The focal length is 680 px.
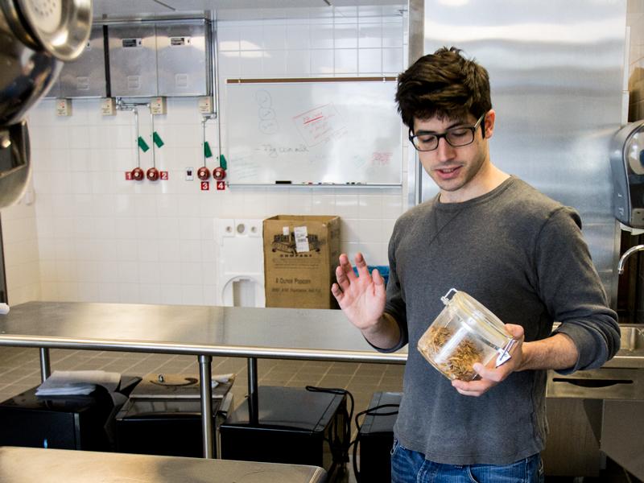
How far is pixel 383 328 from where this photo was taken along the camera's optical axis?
157 cm

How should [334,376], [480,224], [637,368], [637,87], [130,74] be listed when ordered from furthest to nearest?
1. [130,74]
2. [334,376]
3. [637,87]
4. [637,368]
5. [480,224]

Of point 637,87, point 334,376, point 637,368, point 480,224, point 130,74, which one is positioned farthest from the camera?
point 130,74

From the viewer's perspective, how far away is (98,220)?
5.81m

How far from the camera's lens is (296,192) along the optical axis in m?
5.41

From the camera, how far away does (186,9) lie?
187 inches

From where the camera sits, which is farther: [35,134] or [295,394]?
[35,134]

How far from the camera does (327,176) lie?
208 inches

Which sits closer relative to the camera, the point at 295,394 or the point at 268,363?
the point at 295,394

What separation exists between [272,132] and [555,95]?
286 centimetres

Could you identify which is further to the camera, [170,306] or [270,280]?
[270,280]

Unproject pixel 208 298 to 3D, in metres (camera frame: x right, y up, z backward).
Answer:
(-0.94, -0.47, -5.68)

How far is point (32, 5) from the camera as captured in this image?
782mm

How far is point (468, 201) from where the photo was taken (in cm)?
148

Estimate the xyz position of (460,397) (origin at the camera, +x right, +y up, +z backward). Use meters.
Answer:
(0.29, -0.33, -1.43)

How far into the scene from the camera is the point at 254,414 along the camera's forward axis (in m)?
2.48

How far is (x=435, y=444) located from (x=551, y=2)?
2002 millimetres

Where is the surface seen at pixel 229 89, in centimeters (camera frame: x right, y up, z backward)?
(-73, 119, -534)

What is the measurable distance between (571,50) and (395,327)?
1.70 meters

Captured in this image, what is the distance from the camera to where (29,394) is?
2736 mm

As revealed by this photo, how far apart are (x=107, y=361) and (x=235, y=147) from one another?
1.88 metres

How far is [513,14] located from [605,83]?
0.47 metres

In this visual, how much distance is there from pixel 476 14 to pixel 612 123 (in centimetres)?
71
